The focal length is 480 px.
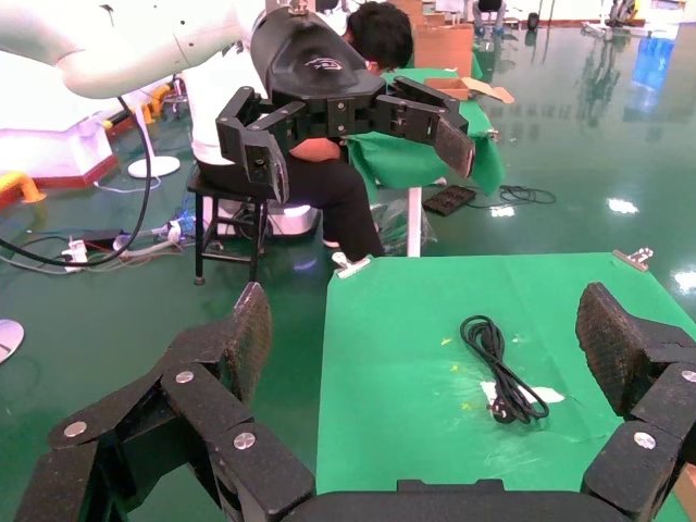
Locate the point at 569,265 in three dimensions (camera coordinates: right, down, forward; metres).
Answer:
(0.431, 0.009, 0.884)

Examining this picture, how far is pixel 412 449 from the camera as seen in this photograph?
576 millimetres

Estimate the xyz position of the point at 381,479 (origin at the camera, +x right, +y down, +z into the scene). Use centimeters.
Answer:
(4.0, 25.4, 54.7)

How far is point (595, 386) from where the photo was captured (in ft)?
2.07

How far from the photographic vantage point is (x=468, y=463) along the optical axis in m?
0.55

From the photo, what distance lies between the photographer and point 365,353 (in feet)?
2.36

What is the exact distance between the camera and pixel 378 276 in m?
0.89

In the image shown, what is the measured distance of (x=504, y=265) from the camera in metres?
0.90

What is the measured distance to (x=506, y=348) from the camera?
0.71 m

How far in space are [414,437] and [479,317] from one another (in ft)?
0.84

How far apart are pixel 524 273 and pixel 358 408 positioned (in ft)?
1.42

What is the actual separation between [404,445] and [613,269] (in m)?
0.57

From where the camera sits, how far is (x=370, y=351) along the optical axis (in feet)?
2.37

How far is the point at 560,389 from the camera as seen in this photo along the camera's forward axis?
631mm

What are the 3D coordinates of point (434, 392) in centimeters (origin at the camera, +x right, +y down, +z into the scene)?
(12.1, 18.2, 64.7)

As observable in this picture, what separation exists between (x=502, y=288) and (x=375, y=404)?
0.34m

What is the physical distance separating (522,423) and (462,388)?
0.302 ft

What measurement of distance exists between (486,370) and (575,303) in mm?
238
